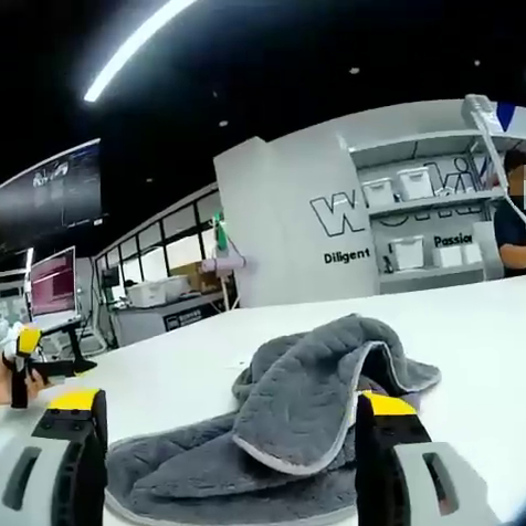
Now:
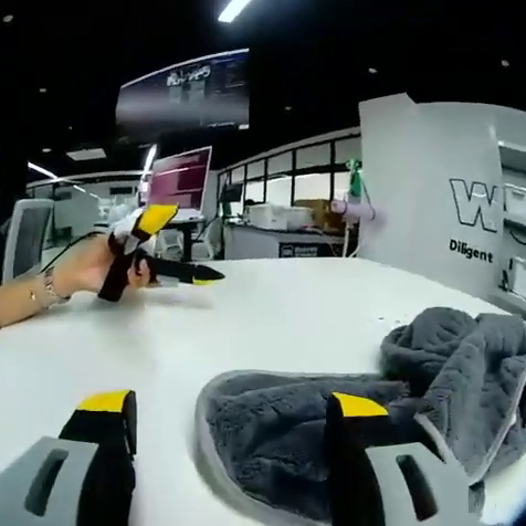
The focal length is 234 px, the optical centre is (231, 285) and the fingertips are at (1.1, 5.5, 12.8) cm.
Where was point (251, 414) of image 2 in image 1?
[121, 464]
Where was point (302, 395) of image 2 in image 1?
[153, 443]
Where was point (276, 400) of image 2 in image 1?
[135, 451]
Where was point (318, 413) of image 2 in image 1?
[175, 452]
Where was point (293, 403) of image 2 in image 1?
[148, 450]
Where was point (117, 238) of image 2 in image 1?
[7, 359]
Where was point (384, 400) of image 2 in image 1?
[226, 431]
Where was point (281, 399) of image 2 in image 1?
[138, 449]
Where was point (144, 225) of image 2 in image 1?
[22, 348]
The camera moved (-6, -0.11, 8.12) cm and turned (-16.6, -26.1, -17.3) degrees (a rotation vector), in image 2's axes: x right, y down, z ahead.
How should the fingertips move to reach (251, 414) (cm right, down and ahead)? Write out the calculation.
In image 1: (121, 464)
Lens distortion: too large to triangulate
Depth by eye ≈ 12.5 cm
Right of the camera ≈ 1.2 cm
Down from the camera ≈ 7.7 cm
From the fingertips = (right, down, depth) − fingertips = (1.2, 7.7, 12.5) − (1.1, 5.5, 12.8) = (0.1, 2.2, -0.3) cm
Between the fingers? no
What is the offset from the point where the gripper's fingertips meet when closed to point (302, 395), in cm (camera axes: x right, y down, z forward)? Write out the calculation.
In image 1: (153, 443)
Lens distortion: too large to triangulate
Depth by eye ≈ 14.1 cm
Right of the camera ≈ 4.8 cm
Down from the camera ≈ 7.4 cm
From the fingertips = (right, down, depth) − fingertips = (4.8, 7.4, 14.1) − (1.1, 5.5, 12.8) = (3.7, 1.9, 1.3) cm
Between the fingers? no
